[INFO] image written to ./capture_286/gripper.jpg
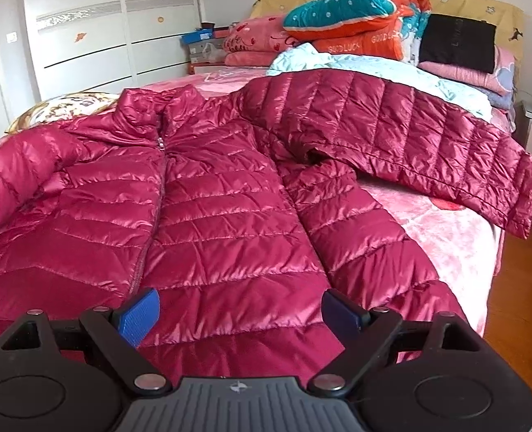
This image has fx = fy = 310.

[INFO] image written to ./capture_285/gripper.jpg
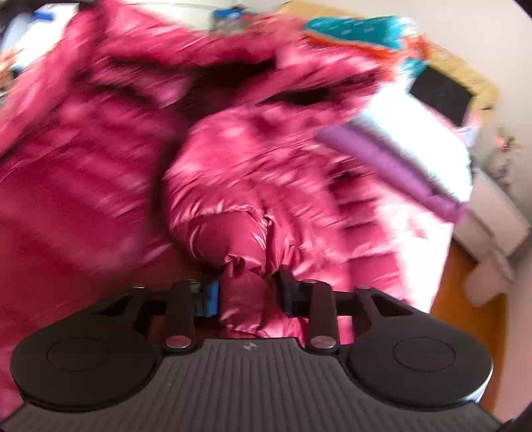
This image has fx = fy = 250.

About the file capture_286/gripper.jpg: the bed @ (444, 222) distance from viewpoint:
30.4 cm
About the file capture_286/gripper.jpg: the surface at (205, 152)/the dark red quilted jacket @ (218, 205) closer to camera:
the dark red quilted jacket @ (218, 205)
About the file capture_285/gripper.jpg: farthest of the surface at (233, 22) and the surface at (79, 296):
the surface at (233, 22)
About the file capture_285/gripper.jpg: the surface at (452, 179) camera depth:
27.3 cm
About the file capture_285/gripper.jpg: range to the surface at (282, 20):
123.7 cm
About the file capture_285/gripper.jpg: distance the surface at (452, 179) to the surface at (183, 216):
35.1 cm
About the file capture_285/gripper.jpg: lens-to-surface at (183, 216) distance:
13.2 cm
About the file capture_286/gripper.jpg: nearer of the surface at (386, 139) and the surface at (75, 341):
the surface at (75, 341)
